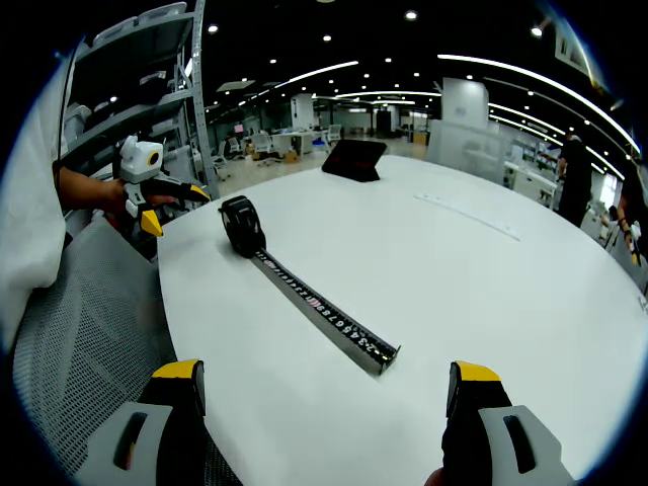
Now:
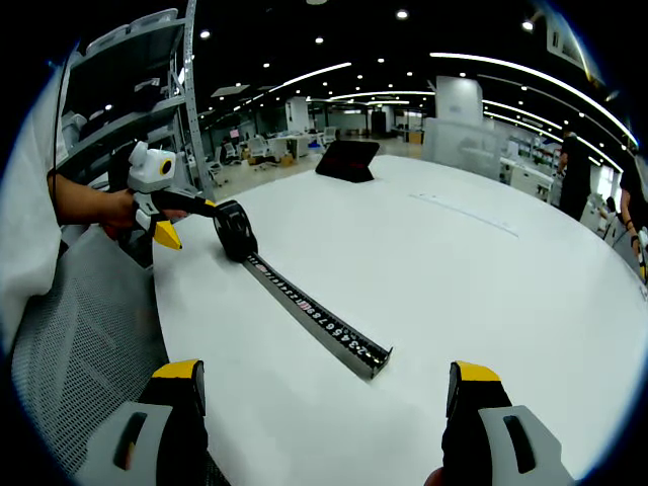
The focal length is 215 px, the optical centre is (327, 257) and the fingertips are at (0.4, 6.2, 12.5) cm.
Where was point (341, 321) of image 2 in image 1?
[350, 318]
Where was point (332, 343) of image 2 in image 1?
[342, 340]
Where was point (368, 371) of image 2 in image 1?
[376, 367]
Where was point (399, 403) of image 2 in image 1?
[405, 400]
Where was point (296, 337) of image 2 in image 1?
[303, 334]
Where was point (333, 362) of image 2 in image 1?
[341, 359]
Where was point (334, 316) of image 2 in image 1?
[343, 313]
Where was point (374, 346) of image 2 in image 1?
[383, 344]
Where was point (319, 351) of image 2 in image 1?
[327, 348]
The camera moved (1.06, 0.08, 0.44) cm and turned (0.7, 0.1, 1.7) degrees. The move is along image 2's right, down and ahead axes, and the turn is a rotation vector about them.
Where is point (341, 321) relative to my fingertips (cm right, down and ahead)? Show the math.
Match in image 1: (350, 318)
Lens distortion: small
Without the rotation = (350, 318) rotated by (-0.7, -0.1, -1.7) degrees = (352, 320)
Parallax in x = 352 - 341 = 11 px
Pixels from centre = 352 - 327 = 25 px
Depth = (focal length * move right - pixels from centre * move ahead) / parallax = (215 * 1.06 - 25 * 0.44) / 11 = (227.9 - 11) / 11 = 216.9 / 11 = 19.7 cm
Right of the camera: about 1.4 cm
Down from the camera: about 6.1 cm
From the fingertips = (right, down, depth) - fingertips = (1.4, 6.1, 19.7) - (0.4, 6.2, 12.5) = (1.0, -0.1, 7.2) cm
If I closed now, would that point be between the fingertips? no
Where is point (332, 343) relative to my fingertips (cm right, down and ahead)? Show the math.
Match in image 1: (342, 340)
Lens distortion: too large to triangulate
Depth by eye: about 18.3 cm
Right of the camera: about 0.5 cm
Down from the camera: about 7.8 cm
From the fingertips = (right, down, depth) - fingertips = (0.5, 7.8, 18.3) - (0.4, 6.2, 12.5) = (0.1, 1.6, 5.8) cm
If I closed now, would that point be between the fingertips? no
